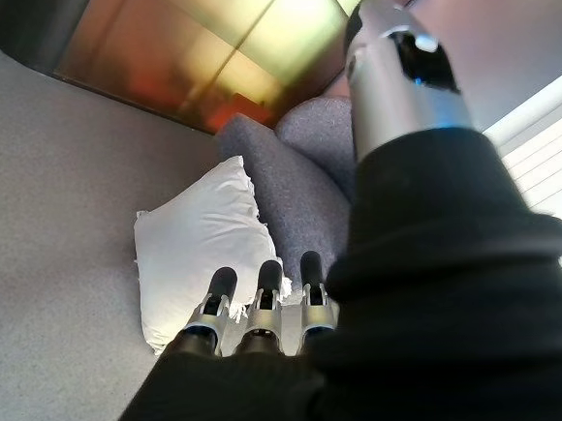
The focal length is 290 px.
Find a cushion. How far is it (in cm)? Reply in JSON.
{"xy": [202, 252], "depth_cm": 64.6}
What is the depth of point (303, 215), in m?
0.801
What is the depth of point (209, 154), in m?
1.376
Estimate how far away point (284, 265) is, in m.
0.683
